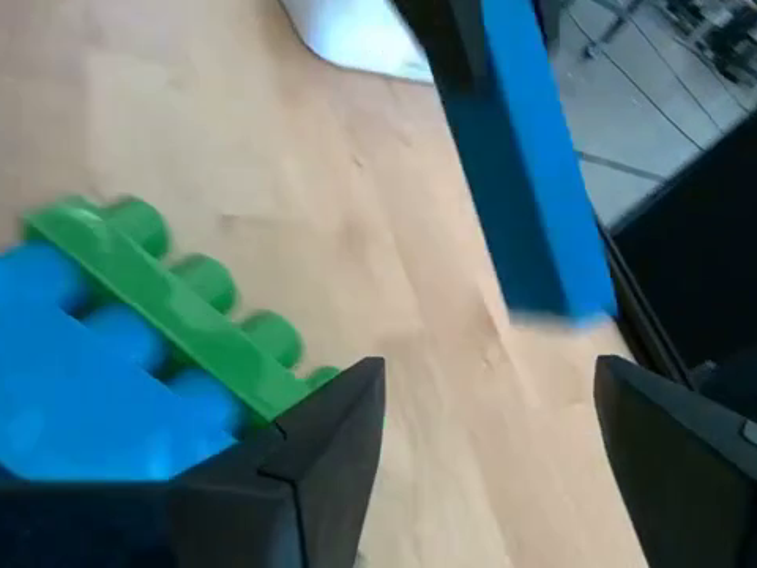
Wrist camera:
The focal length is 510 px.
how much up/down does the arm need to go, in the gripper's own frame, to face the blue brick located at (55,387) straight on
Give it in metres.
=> down by 0.016 m
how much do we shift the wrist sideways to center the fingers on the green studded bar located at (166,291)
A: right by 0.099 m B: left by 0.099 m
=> B
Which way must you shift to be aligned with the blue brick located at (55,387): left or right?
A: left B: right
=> A
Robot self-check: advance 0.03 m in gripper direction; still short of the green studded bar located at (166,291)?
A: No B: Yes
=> B
